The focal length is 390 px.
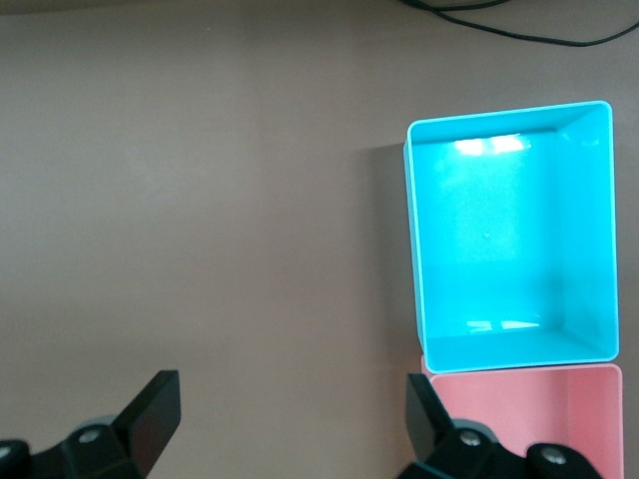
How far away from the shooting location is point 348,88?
549 millimetres

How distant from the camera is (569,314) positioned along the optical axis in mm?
555

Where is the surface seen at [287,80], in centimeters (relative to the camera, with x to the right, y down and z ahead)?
(-5.0, -23.1, 55.3)

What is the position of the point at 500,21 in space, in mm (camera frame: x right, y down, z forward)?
(247, -304, 528)

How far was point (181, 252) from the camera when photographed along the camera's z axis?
0.59 m

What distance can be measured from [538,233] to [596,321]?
0.14 meters

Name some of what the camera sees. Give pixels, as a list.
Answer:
- blue bin [414,250]

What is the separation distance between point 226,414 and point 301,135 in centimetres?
45.1

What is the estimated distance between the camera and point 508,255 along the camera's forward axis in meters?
0.56

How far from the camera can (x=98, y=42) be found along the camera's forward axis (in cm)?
56.2

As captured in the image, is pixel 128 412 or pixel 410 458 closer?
pixel 128 412

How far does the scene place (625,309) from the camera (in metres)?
0.56

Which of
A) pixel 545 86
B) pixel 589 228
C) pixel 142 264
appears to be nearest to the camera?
pixel 589 228

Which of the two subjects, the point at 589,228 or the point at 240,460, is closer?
the point at 589,228

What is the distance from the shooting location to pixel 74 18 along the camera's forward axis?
56.1cm

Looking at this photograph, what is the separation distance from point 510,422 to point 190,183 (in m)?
0.60

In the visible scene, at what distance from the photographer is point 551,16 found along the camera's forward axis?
20.62 inches

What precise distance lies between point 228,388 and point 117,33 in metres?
0.56
